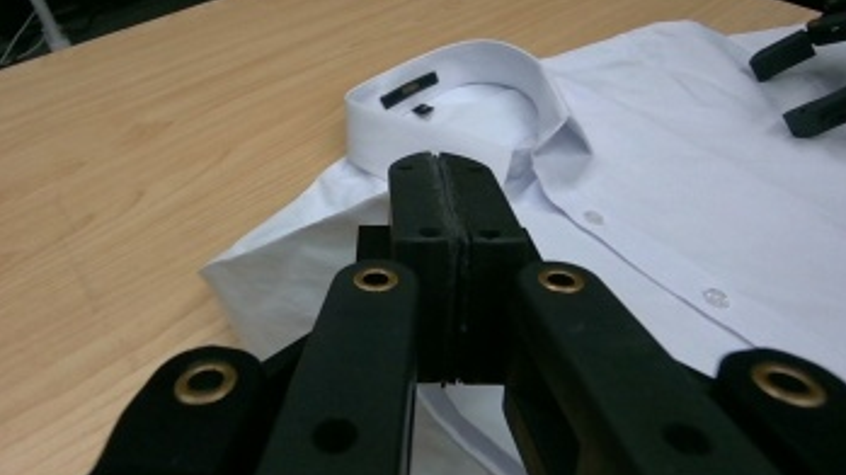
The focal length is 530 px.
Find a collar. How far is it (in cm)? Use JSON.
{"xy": [393, 129], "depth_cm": 33.0}
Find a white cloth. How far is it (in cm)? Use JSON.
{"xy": [733, 221], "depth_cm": 31.4}
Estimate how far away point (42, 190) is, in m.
0.354
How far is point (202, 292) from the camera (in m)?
0.291
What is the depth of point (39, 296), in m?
0.291
